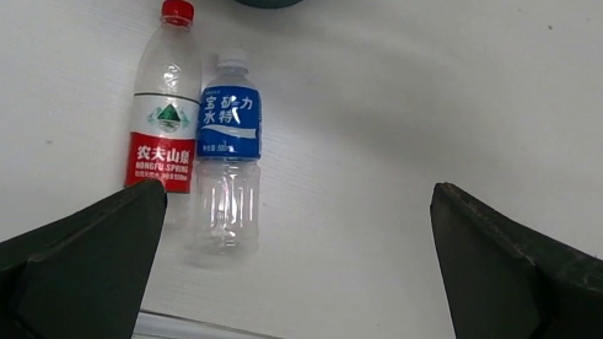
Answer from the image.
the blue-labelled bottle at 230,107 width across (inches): 2.4
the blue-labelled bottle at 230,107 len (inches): 8.5
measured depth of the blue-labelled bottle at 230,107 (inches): 18.3
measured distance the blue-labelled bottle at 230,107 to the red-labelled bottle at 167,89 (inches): 2.4
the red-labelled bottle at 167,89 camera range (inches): 17.8
